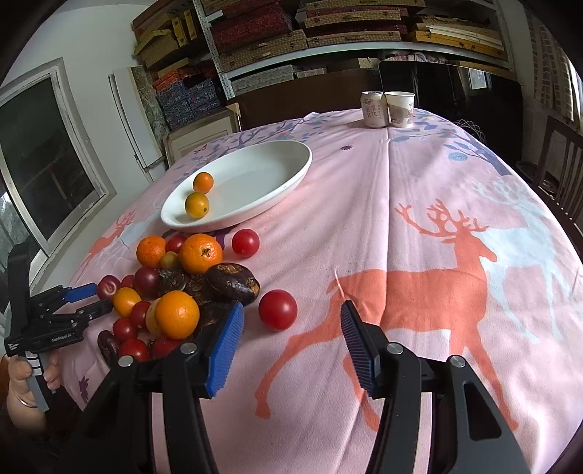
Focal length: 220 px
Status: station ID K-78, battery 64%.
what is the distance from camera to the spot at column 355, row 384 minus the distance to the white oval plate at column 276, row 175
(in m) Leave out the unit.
-0.237
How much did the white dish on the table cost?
Can't tell from the photo.
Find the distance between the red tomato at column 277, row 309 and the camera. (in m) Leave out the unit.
0.151
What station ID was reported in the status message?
The reported station ID is K-78.
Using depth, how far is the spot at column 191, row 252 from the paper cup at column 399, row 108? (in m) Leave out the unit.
0.507
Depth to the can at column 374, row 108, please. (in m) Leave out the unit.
0.426
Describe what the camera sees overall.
A table with a pale pink cloth, decorated with orange deer shapes, holds a pile of round red, orange and dark fruit-like items. A white dish with two small orange items sits behind the pile, and two light cups stand near the far edge. Shelves with stacked woven-looking items are in the background, and black gripper parts show at the bottom.
